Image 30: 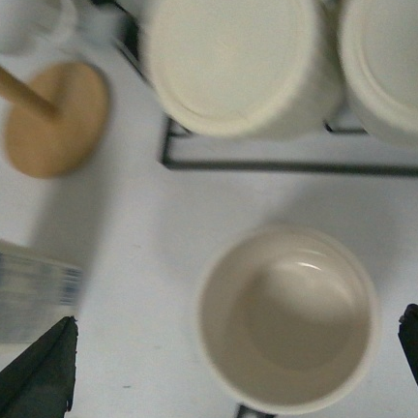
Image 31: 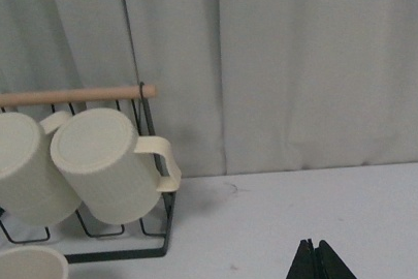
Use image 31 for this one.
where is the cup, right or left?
left
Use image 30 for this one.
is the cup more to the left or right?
right
